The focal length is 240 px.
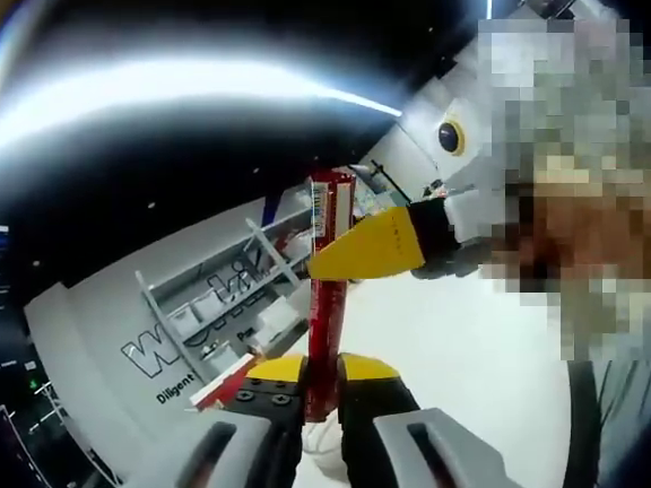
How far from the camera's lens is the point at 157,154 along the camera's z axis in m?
1.732

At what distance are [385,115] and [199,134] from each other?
3.997 m

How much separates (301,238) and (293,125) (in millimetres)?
1567

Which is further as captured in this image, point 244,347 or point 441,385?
point 244,347

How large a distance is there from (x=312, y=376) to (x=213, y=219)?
3.553 meters

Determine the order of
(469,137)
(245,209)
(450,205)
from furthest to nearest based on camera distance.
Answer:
1. (245,209)
2. (469,137)
3. (450,205)

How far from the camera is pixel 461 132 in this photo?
13.2cm

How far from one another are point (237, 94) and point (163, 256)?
82.39 inches

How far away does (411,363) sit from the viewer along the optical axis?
1.238ft

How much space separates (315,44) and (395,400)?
8.913 feet

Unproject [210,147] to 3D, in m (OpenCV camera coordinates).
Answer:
(-1.257, -1.055, 2.244)

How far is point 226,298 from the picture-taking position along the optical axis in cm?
275.4

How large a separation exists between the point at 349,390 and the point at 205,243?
10.926 ft

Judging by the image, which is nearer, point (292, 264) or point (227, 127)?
point (227, 127)

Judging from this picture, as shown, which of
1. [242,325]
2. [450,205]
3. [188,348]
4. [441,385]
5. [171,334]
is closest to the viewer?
[450,205]

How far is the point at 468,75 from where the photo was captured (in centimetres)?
307.6

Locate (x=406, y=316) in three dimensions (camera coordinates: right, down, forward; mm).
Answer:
(212, 191, 582)

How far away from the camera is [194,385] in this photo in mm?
1968

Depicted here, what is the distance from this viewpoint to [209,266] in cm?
251.8

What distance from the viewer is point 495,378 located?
0.651ft

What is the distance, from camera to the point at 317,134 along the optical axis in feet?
11.690

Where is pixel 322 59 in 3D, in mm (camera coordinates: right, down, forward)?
(-42, -2048, 2063)

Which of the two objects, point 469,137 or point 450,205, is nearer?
point 450,205
